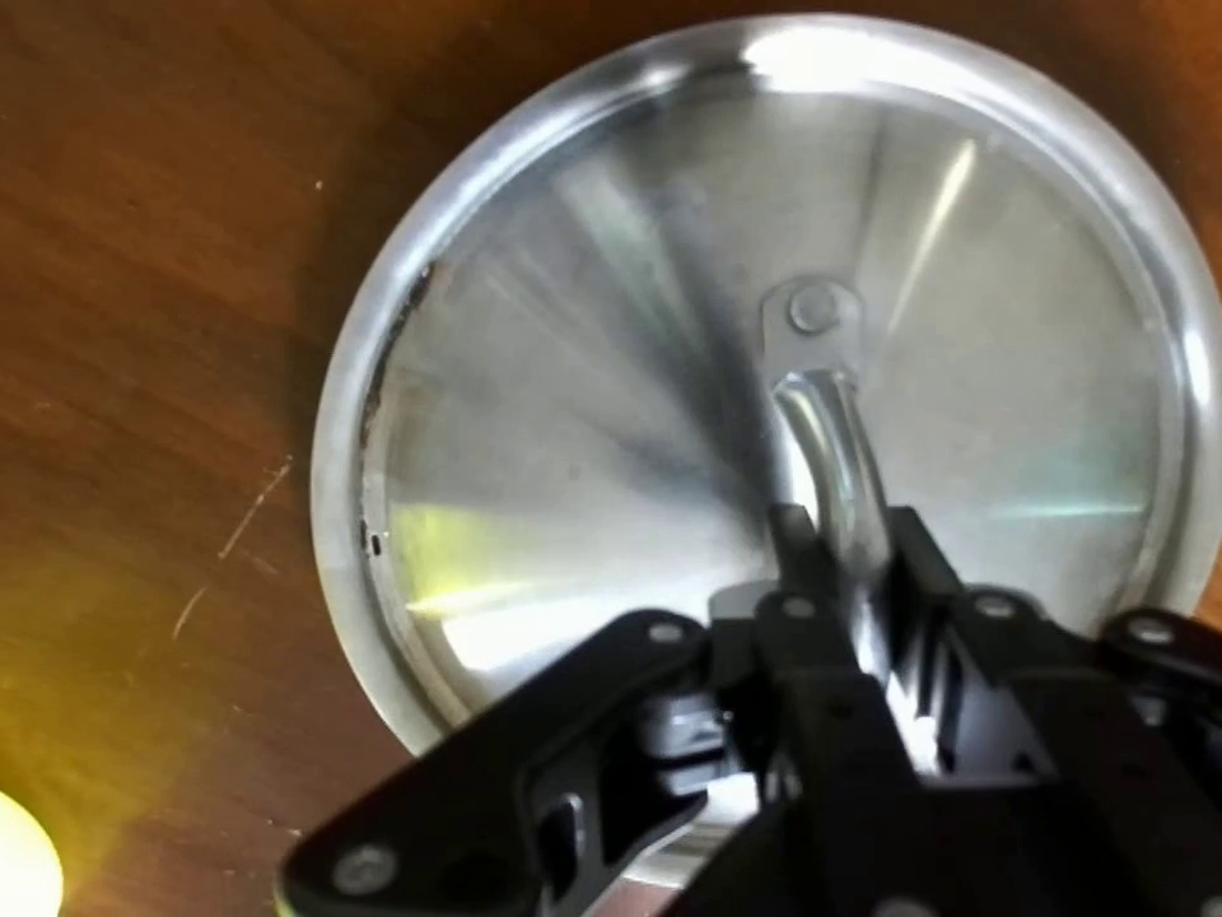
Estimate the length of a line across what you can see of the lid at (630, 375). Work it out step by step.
Actual size ~ 17.1 cm
Endpoints: (317, 431), (1208, 273)
Apparent size = sqrt((1208 - 317)**2 + (431 - 273)**2) = 905 px
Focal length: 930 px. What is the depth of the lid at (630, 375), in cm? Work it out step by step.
Depth = focal length * actual size / apparent size = 930 * 17.1 / 905 = 17.6 cm
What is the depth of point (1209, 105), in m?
0.183
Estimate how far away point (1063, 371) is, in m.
0.185
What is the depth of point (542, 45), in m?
0.167
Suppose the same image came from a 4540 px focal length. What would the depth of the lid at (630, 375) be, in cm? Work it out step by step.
Depth = focal length * actual size / apparent size = 4540 * 17.1 / 905 = 85.8 cm
